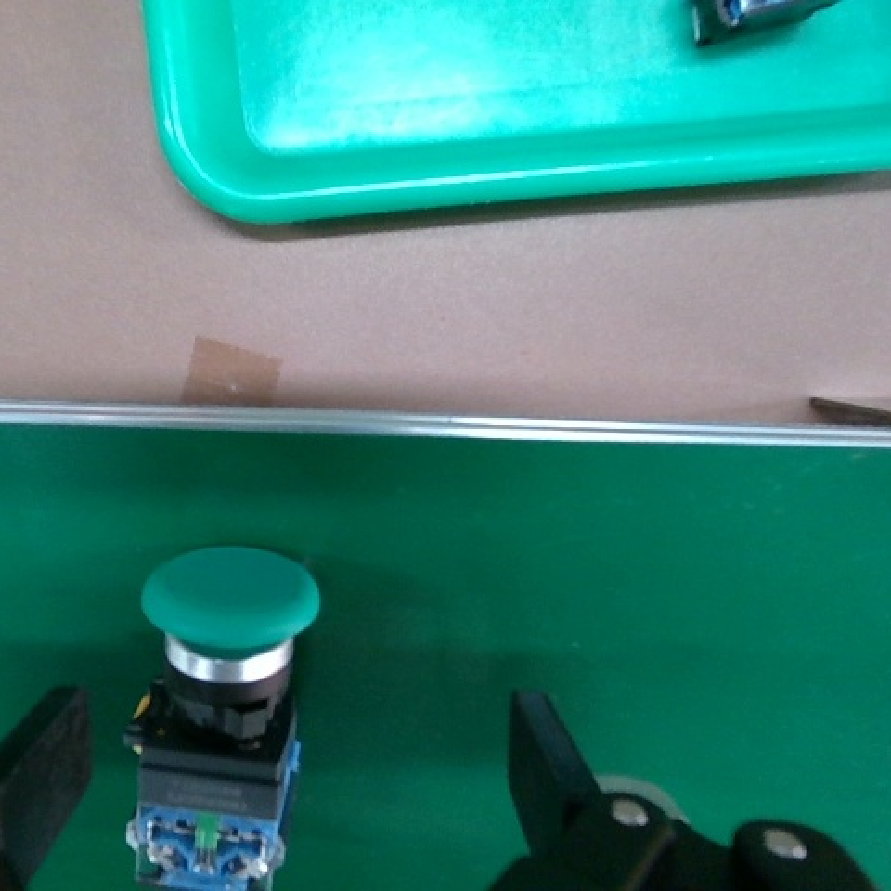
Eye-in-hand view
Q: What lateral offset do the fingertips have to make up to be aligned with the green button near (229, 606)?
A: From here, 16 mm left.
Q: Depth to the green button near (229, 606), please.
A: I'd say 155 mm.
Q: wrist cam: the green button near (229, 606) above or below the jaws' center line, how far
A: Looks like 27 mm up.
